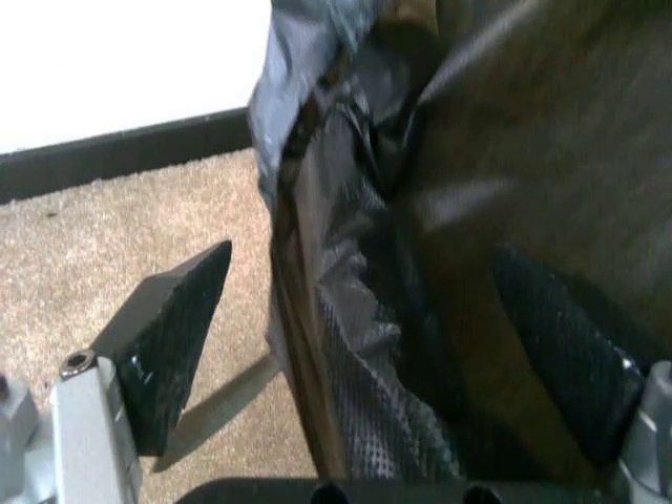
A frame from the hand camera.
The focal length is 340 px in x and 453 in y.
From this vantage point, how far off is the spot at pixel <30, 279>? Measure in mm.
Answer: The depth is 378 mm.
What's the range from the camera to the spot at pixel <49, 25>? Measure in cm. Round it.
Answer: Looks like 33 cm.
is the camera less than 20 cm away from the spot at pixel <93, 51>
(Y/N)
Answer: N
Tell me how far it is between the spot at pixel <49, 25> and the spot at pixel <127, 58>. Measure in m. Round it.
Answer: Roughly 0.07 m in a straight line.
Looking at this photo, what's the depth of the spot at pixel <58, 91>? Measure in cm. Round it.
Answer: Depth: 37 cm.
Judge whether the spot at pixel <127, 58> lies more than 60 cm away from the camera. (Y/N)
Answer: N
